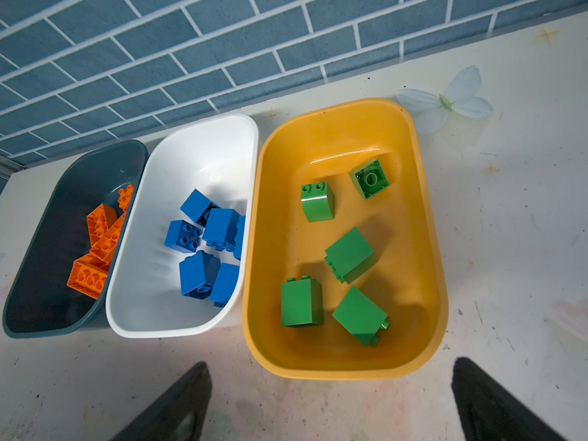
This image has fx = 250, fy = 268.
Tallying items from right to left across the image, does the blue lego at (196, 207) get tallied before the green lego at (358, 313)?
no
If objects were handed over in order from the top of the image to the bottom, which of the blue lego at (196, 207) or the green lego at (358, 313) would be handed over first?
the blue lego
The arm nudges the green lego at (358, 313) directly toward the blue lego at (196, 207). In which image direction does the green lego at (358, 313) move, left or right?
left
